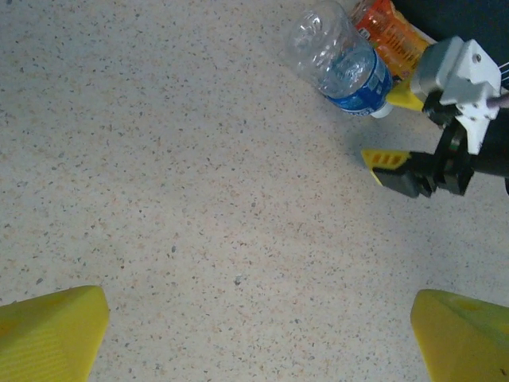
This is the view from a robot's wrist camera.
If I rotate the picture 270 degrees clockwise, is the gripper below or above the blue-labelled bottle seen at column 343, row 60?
below
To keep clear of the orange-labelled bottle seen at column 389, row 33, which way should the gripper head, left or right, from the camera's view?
left
